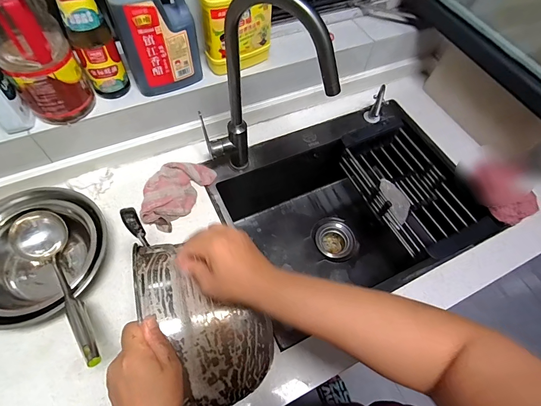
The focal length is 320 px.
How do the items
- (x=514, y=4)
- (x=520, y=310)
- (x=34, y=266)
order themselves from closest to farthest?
(x=34, y=266) → (x=514, y=4) → (x=520, y=310)

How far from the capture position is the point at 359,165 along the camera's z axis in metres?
0.798

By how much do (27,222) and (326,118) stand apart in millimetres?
696

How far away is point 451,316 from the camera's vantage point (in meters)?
0.325

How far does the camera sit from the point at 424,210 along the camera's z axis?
81.5 centimetres

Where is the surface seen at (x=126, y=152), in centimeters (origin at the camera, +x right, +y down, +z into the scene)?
(-32.5, -11.5, 73.1)

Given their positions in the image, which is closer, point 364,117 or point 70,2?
point 70,2

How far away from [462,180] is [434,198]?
0.286 feet

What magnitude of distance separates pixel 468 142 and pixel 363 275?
418 millimetres

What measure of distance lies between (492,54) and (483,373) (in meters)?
0.638

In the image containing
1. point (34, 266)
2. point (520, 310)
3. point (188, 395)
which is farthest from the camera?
point (520, 310)

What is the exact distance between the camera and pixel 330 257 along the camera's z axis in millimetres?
866

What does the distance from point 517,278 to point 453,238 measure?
0.806 metres

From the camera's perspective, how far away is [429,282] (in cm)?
64.4

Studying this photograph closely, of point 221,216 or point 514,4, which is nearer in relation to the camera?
point 221,216

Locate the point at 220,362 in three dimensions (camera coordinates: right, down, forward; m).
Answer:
(-0.057, 0.180, 0.364)

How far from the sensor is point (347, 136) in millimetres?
813

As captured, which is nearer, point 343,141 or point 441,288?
point 441,288

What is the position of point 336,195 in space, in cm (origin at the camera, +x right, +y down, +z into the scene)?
(22.3, -2.4, 109.6)

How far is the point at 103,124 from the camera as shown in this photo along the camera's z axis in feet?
2.244

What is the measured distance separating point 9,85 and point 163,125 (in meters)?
0.275

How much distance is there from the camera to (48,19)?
0.512m

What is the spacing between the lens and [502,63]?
2.088ft
